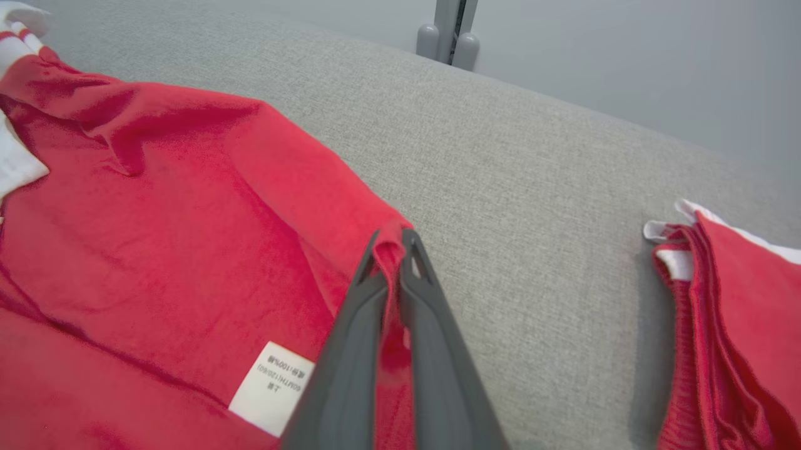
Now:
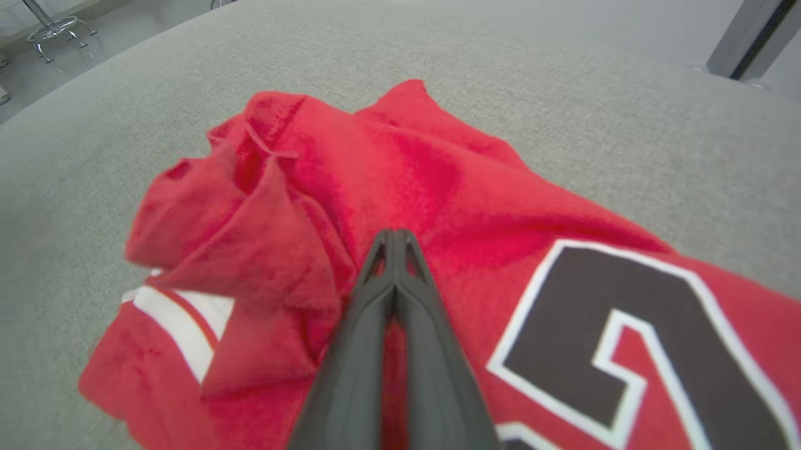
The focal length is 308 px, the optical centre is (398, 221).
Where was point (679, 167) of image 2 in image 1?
[309, 104]
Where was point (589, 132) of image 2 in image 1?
[254, 87]
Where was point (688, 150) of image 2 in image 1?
[324, 90]
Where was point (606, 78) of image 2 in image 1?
[291, 37]
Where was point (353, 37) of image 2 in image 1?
[80, 22]
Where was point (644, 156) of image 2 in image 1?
[287, 100]
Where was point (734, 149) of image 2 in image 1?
[363, 82]
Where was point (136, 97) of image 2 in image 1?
out of view
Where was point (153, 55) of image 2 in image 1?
out of view
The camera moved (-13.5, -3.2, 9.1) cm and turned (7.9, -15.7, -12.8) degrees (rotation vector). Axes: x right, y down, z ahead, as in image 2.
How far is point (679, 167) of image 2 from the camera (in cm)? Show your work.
Same point in image 1: (309, 104)
Lens distortion: too large to triangulate
Estimated depth: about 16.0 cm
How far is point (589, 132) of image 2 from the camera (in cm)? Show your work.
Same point in image 1: (254, 87)
Lens distortion: small
Without the rotation = (254, 87) rotated by (-7.9, 15.7, 12.8) degrees = (375, 126)
Shift in x = 375 - 589 = -214 px
Pixels from centre = 375 - 398 = -23 px
Depth = (focal length * move right - pixels from centre * move ahead) / shift = (308 * (-13.5) - (-23) * 9.1) / (-214) = (-4158 - (-209.3)) / (-214) = -3948.7 / (-214) = 18.5 cm
